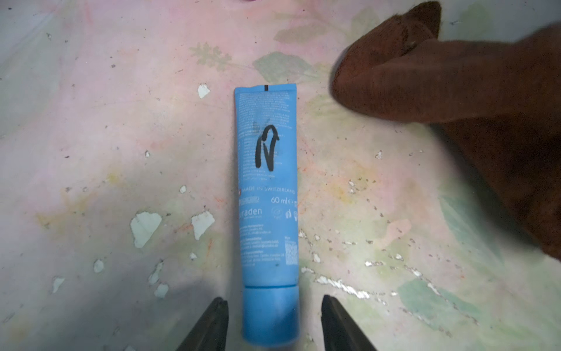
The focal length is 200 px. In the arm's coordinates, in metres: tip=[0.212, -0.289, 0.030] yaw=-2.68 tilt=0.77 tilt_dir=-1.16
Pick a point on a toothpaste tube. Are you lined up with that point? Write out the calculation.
Toothpaste tube: pixel (266, 198)
Where the gripper would land if it went straight down: (274, 298)
Offset right in the image: about -0.004 m
Offset up in the image: about 0.046 m
Image right, in the arm's axes = (cos(yaw), sin(yaw)) = (cos(-2.68), sin(-2.68)) = (-0.895, -0.445)
Image up, in the arm's axes = (-sin(yaw), cos(yaw)) = (0.445, -0.895)
Move = offset right * image right + offset up * image up = -0.004 * (-0.895, -0.445) + 0.046 * (0.445, -0.895) = (0.024, -0.039) m
Target = tip + move = (0.212, -0.289) + (0.024, -0.039) = (0.236, -0.328) m
Length of the move = sqrt(0.024^2 + (-0.039)^2) = 0.046 m
Lined up (within 0.02 m)? 0.046 >= 0.02, so no
